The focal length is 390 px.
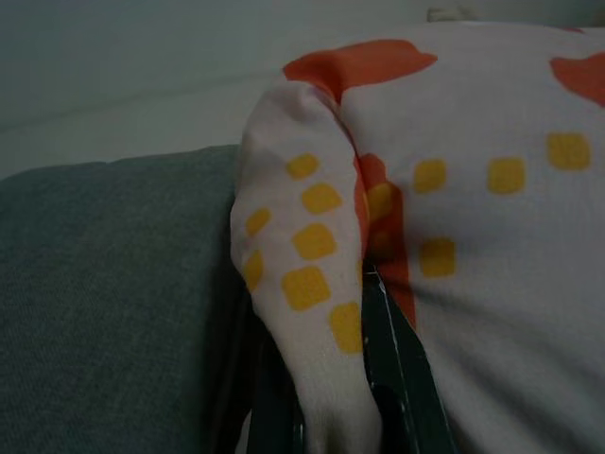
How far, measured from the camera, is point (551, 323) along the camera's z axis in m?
0.07

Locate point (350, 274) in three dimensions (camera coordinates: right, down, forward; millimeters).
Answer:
(9, 10, 79)

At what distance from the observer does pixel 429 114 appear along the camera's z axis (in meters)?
0.10

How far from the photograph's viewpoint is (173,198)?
0.24m

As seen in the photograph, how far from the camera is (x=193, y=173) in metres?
0.27

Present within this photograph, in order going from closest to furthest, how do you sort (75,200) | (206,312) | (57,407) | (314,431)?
(314,431) → (57,407) → (206,312) → (75,200)

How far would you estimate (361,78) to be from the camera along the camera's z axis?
11.4cm

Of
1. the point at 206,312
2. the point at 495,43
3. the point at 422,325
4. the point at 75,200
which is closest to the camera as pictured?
the point at 422,325

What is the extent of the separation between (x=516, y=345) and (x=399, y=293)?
2.6cm

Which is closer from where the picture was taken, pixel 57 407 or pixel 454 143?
pixel 454 143

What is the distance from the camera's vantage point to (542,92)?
96 mm

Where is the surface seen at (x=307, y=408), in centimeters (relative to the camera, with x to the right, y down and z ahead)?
(0.0, 2.9, 6.1)

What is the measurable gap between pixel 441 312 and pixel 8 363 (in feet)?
0.54

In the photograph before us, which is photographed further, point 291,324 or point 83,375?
point 83,375

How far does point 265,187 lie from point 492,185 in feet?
0.18

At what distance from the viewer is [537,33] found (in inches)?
4.71

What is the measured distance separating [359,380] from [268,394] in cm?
1.6

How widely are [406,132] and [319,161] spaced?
0.02 m

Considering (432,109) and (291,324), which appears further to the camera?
(432,109)

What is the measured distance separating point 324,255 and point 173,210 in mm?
177

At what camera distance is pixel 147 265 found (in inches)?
7.78

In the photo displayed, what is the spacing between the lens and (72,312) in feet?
0.56

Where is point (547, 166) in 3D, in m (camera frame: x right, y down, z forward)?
(0.053, -0.013, 0.083)
